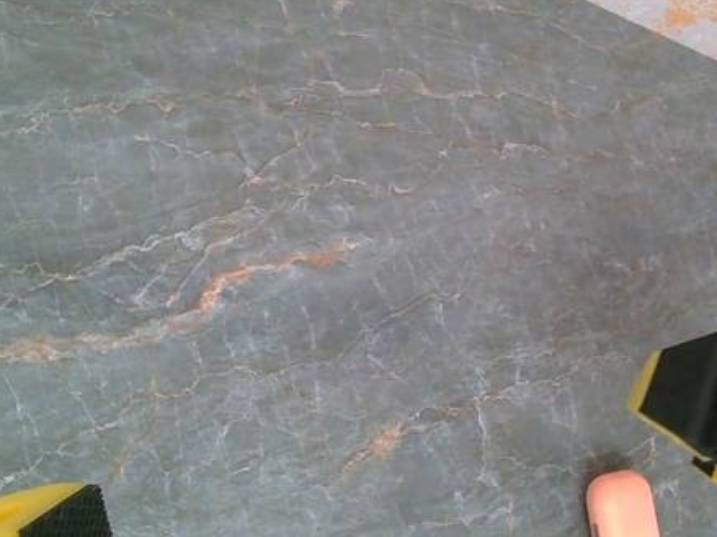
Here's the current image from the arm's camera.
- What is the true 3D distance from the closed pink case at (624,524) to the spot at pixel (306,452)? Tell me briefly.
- They're about 19.0 centimeters apart.
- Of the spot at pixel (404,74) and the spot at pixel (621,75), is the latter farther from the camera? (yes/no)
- yes
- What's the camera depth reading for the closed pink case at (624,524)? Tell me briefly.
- 35.0 centimeters.
